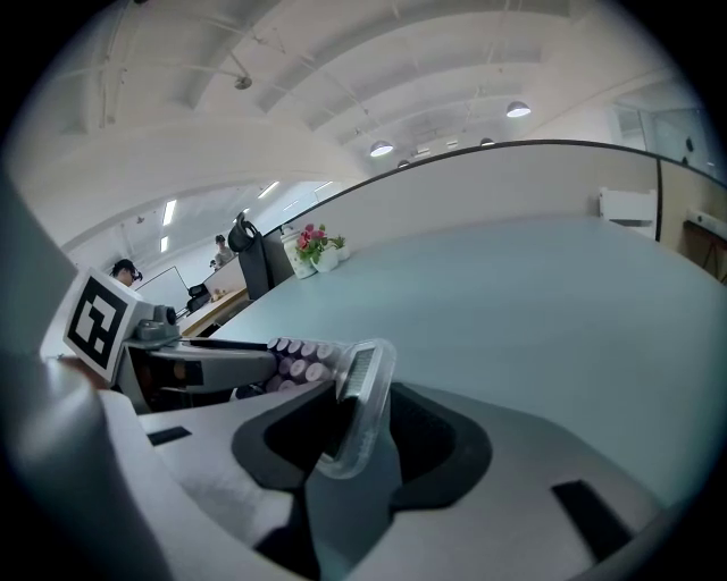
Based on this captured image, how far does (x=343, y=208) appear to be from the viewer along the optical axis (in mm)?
646

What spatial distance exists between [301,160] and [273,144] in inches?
27.60

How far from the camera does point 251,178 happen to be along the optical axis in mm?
2124

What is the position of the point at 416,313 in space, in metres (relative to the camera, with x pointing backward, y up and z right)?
(-0.218, -0.024, 0.069)

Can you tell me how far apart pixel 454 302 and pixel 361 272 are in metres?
0.260

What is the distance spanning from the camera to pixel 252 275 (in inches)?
34.38

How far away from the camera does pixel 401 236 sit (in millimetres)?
614

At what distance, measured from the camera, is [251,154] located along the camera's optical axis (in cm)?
203.3

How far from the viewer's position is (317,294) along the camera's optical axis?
40.8cm

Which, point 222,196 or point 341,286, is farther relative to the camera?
point 222,196

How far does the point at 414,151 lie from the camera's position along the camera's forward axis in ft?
14.842

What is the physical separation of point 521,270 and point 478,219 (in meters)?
0.376

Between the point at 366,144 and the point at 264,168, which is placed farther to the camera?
the point at 366,144

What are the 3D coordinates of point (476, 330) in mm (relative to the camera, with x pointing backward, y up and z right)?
(-154, -36, 114)

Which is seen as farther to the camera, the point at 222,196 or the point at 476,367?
the point at 222,196

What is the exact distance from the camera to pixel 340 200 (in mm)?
634

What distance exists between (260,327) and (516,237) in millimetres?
617
